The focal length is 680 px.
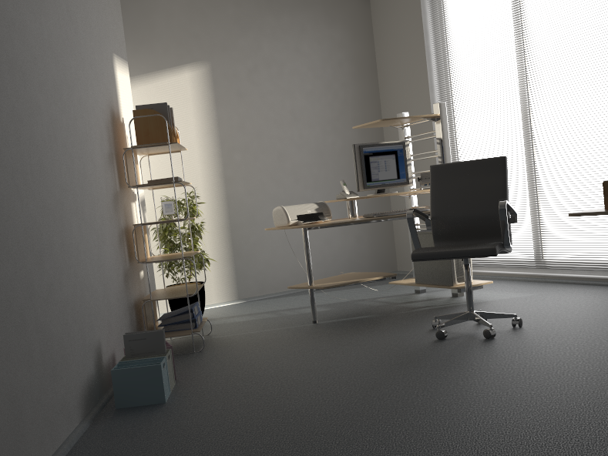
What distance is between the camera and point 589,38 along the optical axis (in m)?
5.46

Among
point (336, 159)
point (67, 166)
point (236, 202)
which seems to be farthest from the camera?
point (336, 159)

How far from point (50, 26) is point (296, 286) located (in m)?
2.58

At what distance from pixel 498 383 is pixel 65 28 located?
2787mm

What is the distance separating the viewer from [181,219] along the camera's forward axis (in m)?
4.44

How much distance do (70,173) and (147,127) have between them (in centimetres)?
128

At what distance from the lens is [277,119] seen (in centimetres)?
688

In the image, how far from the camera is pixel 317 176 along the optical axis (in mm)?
7099

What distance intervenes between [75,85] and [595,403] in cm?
293

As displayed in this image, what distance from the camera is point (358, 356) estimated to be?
3859mm

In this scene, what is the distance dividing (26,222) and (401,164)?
139 inches

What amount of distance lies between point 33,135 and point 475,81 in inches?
179

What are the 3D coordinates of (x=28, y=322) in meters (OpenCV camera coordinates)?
(-1.04, 0.36, 2.54)

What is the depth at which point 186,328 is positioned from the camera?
4.57 metres

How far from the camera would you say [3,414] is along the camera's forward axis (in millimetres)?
2205

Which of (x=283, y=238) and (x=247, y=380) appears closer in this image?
(x=247, y=380)

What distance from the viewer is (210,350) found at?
4.45m

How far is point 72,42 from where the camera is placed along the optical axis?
12.1ft

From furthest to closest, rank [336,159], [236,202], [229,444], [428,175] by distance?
[336,159]
[236,202]
[428,175]
[229,444]

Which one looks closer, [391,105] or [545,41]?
[545,41]

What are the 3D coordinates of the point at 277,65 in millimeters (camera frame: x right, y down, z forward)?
(-272, -1632, 6894)

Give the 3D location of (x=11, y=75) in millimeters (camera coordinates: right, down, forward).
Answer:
(-1154, -603, 2673)

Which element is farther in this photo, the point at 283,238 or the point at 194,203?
the point at 283,238
